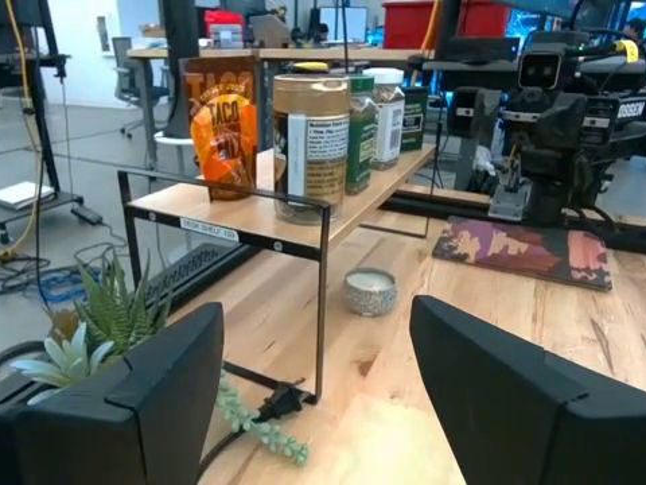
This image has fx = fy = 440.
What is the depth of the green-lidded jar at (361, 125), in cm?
39.4
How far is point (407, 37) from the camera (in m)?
2.033
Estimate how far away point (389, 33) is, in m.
2.075
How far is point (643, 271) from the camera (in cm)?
58.1
